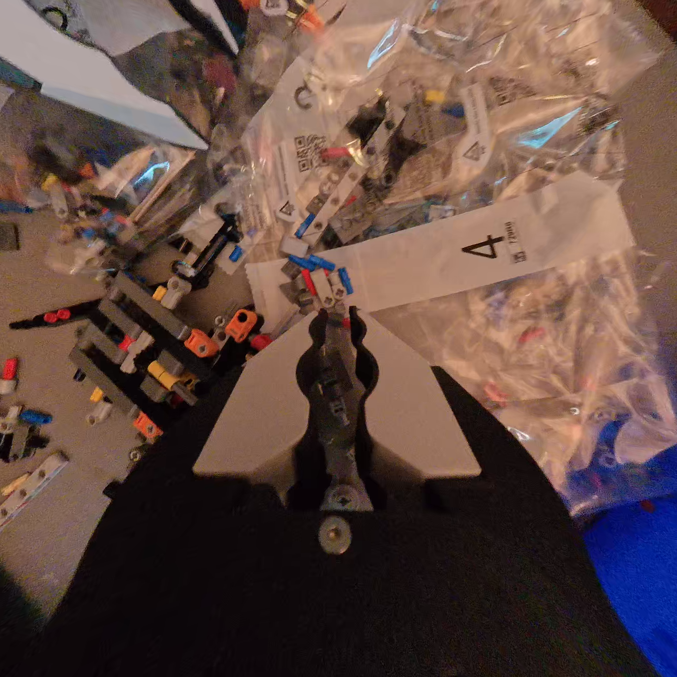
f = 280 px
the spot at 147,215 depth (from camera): 6.5 inches.
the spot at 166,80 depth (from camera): 6.0 inches.
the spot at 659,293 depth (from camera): 6.4 inches.
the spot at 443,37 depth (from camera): 5.5 inches.
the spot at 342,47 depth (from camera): 5.9 inches.
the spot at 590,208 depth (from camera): 5.2 inches.
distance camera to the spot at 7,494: 6.7 inches.
